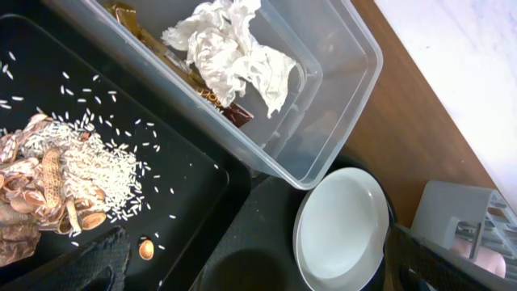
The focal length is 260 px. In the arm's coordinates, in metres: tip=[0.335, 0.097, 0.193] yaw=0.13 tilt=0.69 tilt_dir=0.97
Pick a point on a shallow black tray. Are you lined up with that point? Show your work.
Shallow black tray: pixel (51, 49)
Spot straight below the gripper: (164, 184)
Error right in the image: about -0.098 m
Error up in the image: about 0.122 m
Image right, in the arm's axes = (cos(yaw), sin(yaw)) = (cos(0.13), sin(0.13)) = (0.992, 0.130)
Image up, in the arm's axes = (-sin(yaw), cos(yaw)) = (-0.130, 0.992)
Move = error right * image right + error up * image up = -0.098 * (0.992, 0.130) + 0.122 * (-0.130, 0.992) = (-0.113, 0.108) m
Target = tip + move = (0.335, 0.097) + (-0.113, 0.108) = (0.222, 0.205) m
Distance to move = sqrt((-0.113)^2 + 0.108^2) = 0.156 m
Lined up (within 0.02 m)? 0.156 >= 0.02, so no
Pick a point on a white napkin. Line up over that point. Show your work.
White napkin: pixel (230, 59)
Spot straight below the gripper: (164, 184)
Error right in the image: about 0.051 m
Error up in the image: about 0.125 m
Image right, in the arm's axes = (cos(yaw), sin(yaw)) = (cos(0.13), sin(0.13)) = (0.992, 0.130)
Image up, in the arm's axes = (-sin(yaw), cos(yaw)) = (-0.130, 0.992)
Move = error right * image right + error up * image up = 0.051 * (0.992, 0.130) + 0.125 * (-0.130, 0.992) = (0.034, 0.131) m
Target = tip + move = (0.335, 0.097) + (0.034, 0.131) = (0.369, 0.228) m
Distance to move = sqrt(0.034^2 + 0.131^2) = 0.135 m
Lined up already (within 0.02 m)? 0.135 >= 0.02, so no
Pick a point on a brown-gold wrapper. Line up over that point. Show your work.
Brown-gold wrapper: pixel (187, 73)
Spot straight below the gripper: (164, 184)
Error right in the image: about 0.018 m
Error up in the image: about 0.116 m
Image right, in the arm's axes = (cos(yaw), sin(yaw)) = (cos(0.13), sin(0.13)) = (0.992, 0.130)
Image up, in the arm's axes = (-sin(yaw), cos(yaw)) = (-0.130, 0.992)
Move = error right * image right + error up * image up = 0.018 * (0.992, 0.130) + 0.116 * (-0.130, 0.992) = (0.003, 0.117) m
Target = tip + move = (0.335, 0.097) + (0.003, 0.117) = (0.338, 0.214) m
Distance to move = sqrt(0.003^2 + 0.117^2) = 0.117 m
Lined up already (within 0.02 m)? 0.117 >= 0.02, so no
